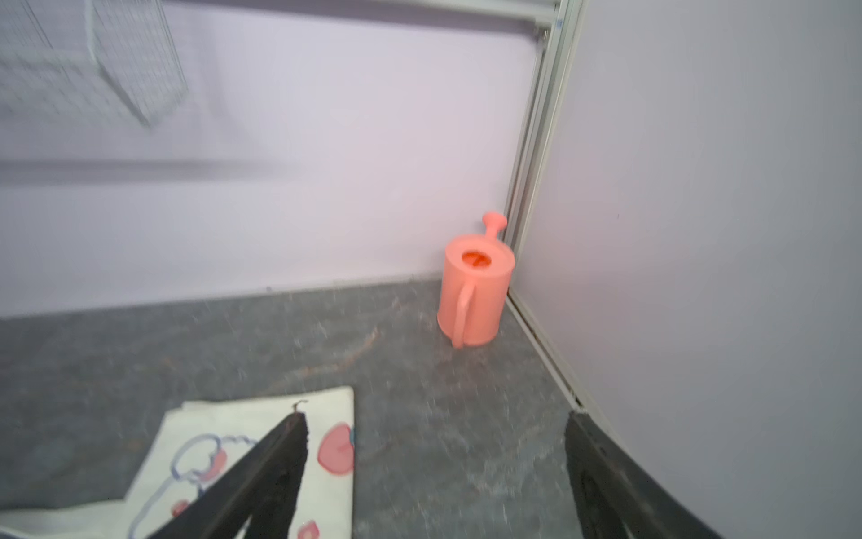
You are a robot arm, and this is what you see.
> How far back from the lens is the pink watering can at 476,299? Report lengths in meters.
About 0.392 meters.
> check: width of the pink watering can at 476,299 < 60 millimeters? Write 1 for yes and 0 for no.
0
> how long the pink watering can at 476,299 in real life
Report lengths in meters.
About 0.199 meters.
